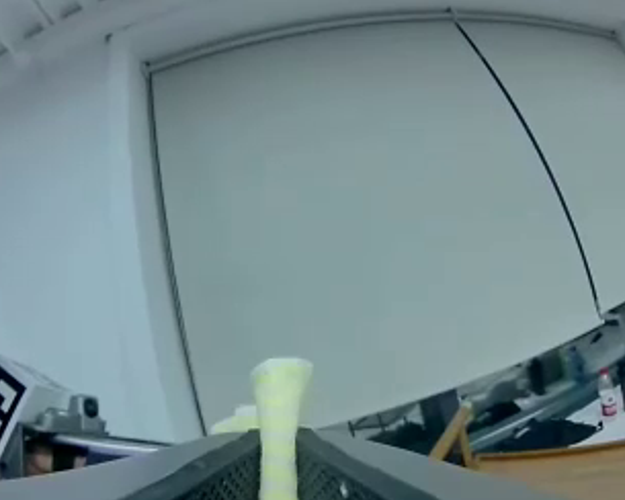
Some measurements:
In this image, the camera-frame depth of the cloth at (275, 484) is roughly 9 centimeters.
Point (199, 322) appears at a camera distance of 105 centimeters.
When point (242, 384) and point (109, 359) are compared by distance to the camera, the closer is point (109, 359).
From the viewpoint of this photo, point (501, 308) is 111 centimeters away.
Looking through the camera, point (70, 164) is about 101 centimeters away.
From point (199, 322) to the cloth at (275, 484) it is 106 centimeters.
